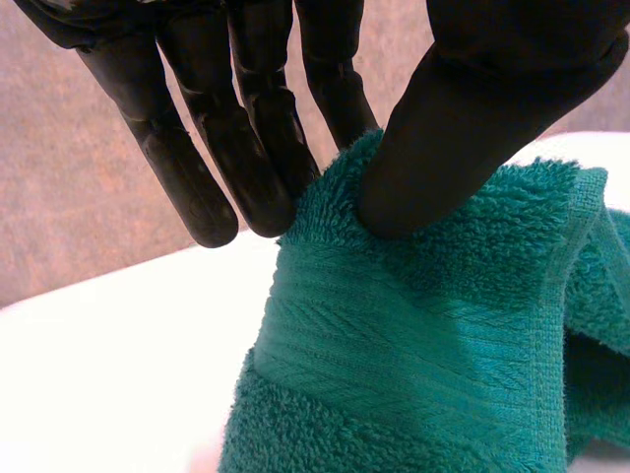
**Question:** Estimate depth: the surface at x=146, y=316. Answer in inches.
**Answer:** roughly 19.3 inches

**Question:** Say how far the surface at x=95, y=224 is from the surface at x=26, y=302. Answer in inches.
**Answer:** roughly 6.6 inches

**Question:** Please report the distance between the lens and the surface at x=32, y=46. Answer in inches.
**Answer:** roughly 21.7 inches

